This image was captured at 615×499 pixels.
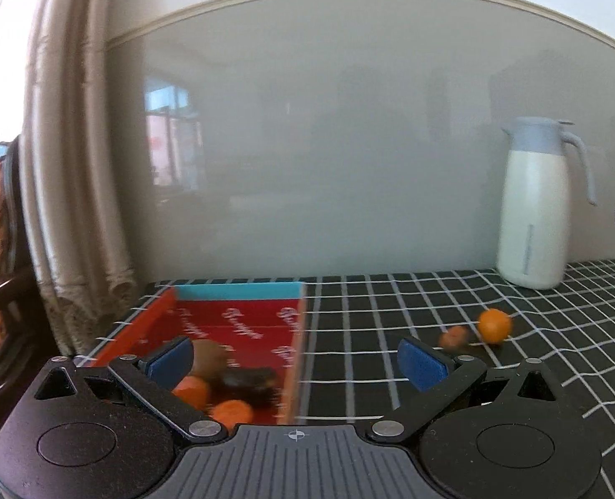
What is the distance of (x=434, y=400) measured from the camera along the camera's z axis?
6.9cm

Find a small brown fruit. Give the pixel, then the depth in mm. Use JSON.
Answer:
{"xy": [454, 337], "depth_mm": 266}

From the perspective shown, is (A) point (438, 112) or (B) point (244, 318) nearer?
(B) point (244, 318)

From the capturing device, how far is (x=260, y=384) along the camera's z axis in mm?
219

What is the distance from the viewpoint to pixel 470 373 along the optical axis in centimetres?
8.1

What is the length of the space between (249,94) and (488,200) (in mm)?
444

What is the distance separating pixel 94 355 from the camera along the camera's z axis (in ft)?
0.968

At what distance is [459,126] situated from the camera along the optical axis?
1.471 feet

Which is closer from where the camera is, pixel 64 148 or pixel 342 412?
pixel 342 412

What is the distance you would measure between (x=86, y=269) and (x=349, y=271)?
1.624 ft

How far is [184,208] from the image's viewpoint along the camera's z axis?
1.763ft

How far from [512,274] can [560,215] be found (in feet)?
0.405

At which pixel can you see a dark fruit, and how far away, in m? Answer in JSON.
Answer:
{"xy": [246, 382], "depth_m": 0.217}

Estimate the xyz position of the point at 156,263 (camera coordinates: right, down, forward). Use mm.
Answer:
(-301, 25, 572)

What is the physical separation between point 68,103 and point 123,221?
0.277 m

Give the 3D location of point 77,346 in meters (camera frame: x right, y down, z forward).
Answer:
(-0.439, 0.181, 0.457)

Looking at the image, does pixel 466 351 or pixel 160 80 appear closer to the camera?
pixel 466 351

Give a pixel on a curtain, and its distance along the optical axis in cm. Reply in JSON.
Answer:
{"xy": [67, 185], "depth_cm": 44.1}

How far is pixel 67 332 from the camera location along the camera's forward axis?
455mm

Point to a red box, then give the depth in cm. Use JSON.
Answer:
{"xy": [234, 329], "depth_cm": 35.3}

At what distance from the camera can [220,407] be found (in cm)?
19.8

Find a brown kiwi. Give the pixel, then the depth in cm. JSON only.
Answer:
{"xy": [209, 355], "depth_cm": 24.2}
